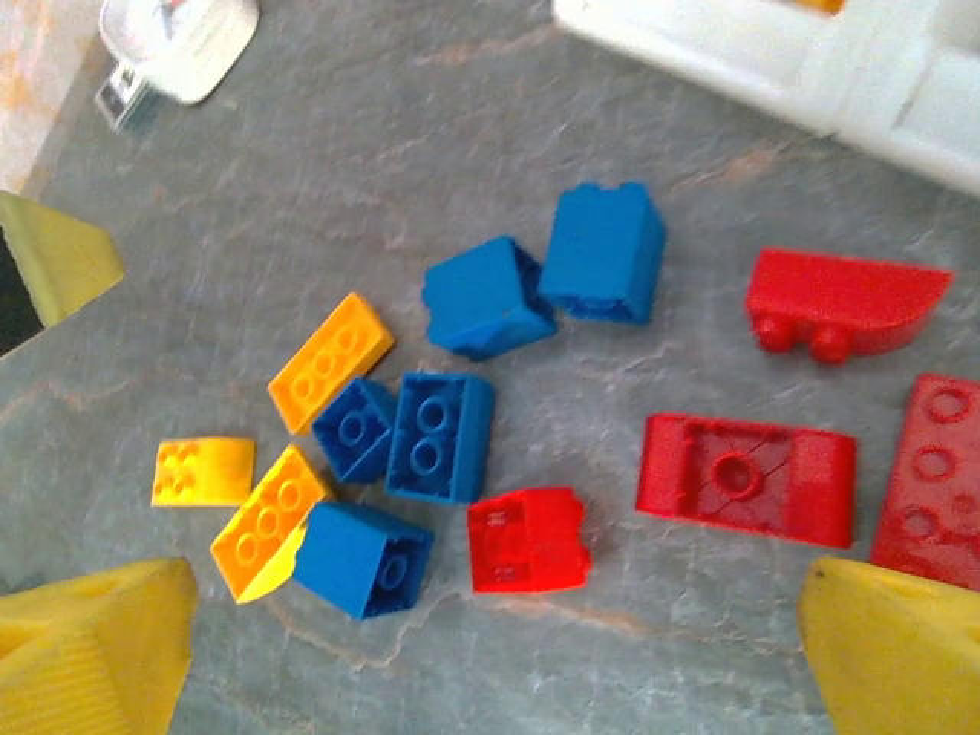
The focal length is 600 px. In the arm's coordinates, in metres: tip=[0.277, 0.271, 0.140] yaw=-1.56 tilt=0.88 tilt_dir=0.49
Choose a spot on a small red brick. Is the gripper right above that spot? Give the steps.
Small red brick: pixel (529, 539)
Going straight down, the gripper lands at: (681, 566)
Offset right in the image ≈ -0.037 m
Offset up in the image ≈ 0.008 m
Image right, in the arm's axes = (cos(yaw), sin(yaw)) = (cos(-1.56), sin(-1.56)) = (0.011, -1.000)
Image up, in the arm's axes = (-sin(yaw), cos(yaw)) = (1.000, 0.011)
Move = offset right × image right + offset up × image up = -0.037 × (0.011, -1.000) + 0.008 × (1.000, 0.011) = (0.008, 0.037) m
Goal = tip + move = (0.277, 0.271) + (0.008, 0.037) = (0.285, 0.308) m
Distance to move = √(0.008² + 0.037²) = 0.038 m
Lined up (within 0.02 m)? 0.038 ≥ 0.02, so no
